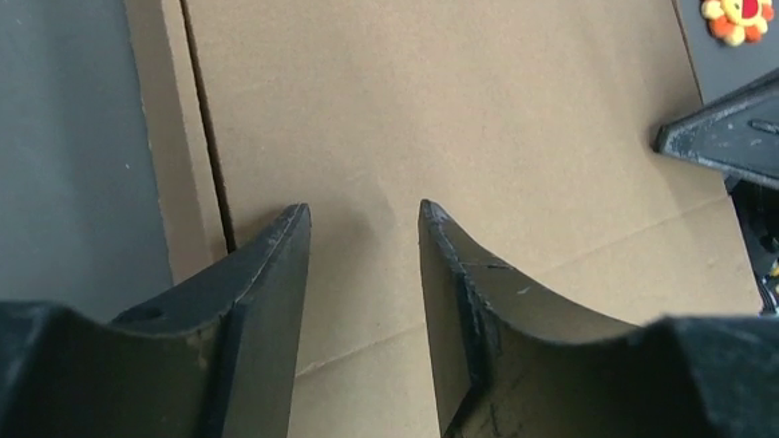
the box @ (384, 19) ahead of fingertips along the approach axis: 2.7 inches
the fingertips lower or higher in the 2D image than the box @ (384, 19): lower
